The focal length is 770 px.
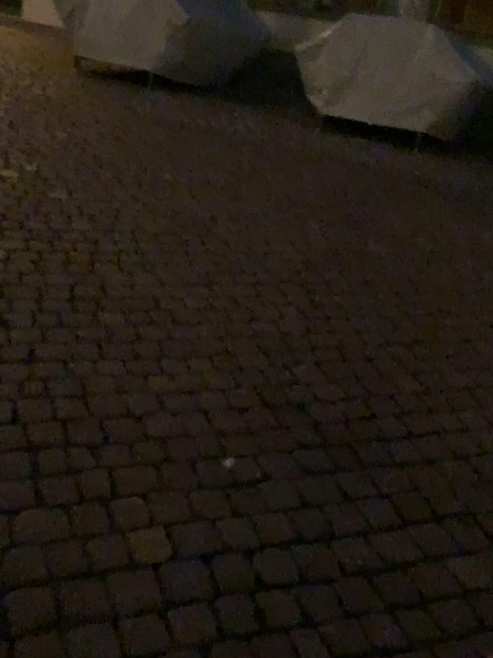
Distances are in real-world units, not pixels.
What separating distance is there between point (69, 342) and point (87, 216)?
1.19 metres

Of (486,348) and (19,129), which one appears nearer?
(486,348)

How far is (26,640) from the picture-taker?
1477mm

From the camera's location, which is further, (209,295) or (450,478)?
(209,295)

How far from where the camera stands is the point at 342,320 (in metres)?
2.97

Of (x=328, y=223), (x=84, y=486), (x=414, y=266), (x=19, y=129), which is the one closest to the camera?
(x=84, y=486)

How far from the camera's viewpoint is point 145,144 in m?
4.69

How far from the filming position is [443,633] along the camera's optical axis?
1.66m

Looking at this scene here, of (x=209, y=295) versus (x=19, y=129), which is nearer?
(x=209, y=295)

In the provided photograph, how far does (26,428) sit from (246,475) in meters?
0.60

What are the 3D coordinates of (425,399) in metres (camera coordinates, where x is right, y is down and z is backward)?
(0.59, 0.23, -2.55)

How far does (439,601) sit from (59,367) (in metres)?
1.27

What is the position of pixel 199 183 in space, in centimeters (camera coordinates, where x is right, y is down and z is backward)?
(-26, -81, -428)

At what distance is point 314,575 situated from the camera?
5.78 feet

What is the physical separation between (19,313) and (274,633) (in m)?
1.48

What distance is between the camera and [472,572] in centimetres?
185

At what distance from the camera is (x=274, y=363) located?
8.51 feet

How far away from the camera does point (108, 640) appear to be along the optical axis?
4.94 feet

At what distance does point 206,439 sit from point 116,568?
549 millimetres

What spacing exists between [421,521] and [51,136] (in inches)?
131

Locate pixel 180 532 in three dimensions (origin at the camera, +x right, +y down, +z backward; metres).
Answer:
(-0.15, 0.48, -1.82)

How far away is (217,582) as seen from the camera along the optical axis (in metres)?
1.70

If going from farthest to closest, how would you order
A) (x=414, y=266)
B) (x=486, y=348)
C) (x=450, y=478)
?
(x=414, y=266) → (x=486, y=348) → (x=450, y=478)
